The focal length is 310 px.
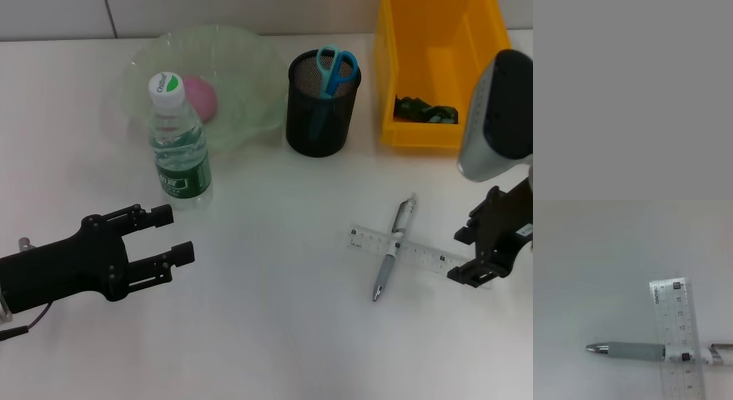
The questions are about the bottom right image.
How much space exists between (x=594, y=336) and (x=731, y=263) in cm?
12.0

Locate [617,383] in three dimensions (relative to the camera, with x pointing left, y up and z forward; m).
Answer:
(0.011, -0.059, 0.219)

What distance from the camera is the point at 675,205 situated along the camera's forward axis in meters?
0.262

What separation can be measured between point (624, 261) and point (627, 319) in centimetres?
4.7

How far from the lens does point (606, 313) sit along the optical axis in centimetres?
23.3

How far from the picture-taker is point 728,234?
0.256 m

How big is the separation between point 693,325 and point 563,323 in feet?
0.316

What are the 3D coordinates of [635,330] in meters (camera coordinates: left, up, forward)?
(-0.002, -0.023, 0.230)

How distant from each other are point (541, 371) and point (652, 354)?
0.079 meters

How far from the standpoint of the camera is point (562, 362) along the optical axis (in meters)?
0.221

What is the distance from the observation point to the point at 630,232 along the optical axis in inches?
9.96

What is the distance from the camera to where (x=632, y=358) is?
0.219 m

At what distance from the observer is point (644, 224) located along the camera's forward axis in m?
0.255

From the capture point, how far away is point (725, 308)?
0.239m

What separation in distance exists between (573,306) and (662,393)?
3.56 inches

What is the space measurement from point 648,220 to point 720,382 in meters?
0.136

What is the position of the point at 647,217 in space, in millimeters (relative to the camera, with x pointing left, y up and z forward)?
(-12, 67, 257)

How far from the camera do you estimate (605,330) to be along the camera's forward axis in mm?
229
